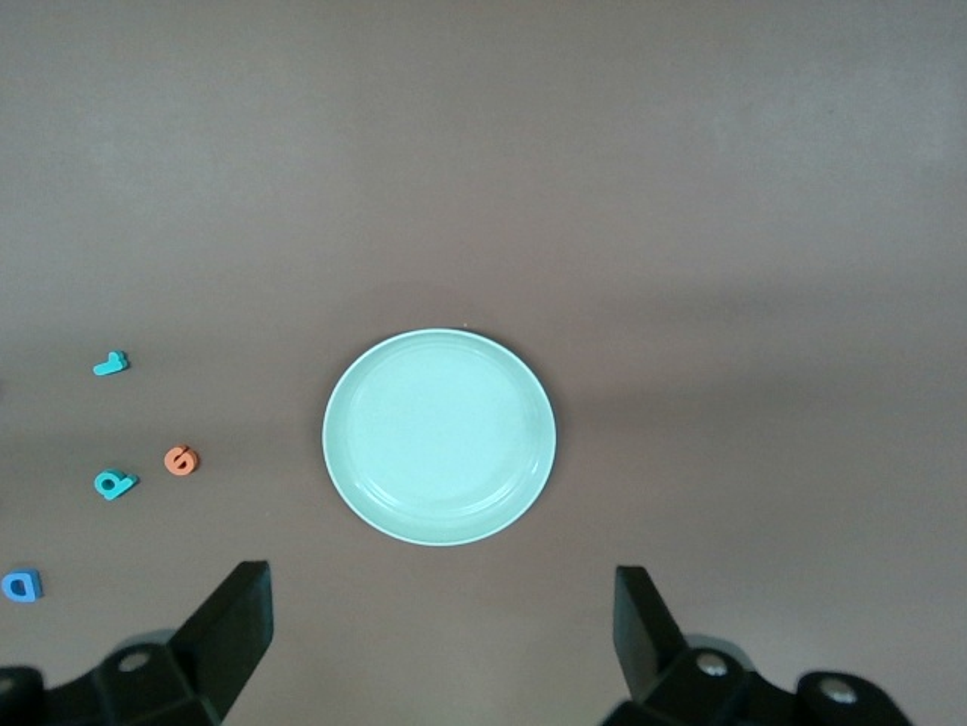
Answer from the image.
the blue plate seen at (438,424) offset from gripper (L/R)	left 1 in
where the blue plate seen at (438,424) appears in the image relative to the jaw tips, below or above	above
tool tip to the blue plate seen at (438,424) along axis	13 in
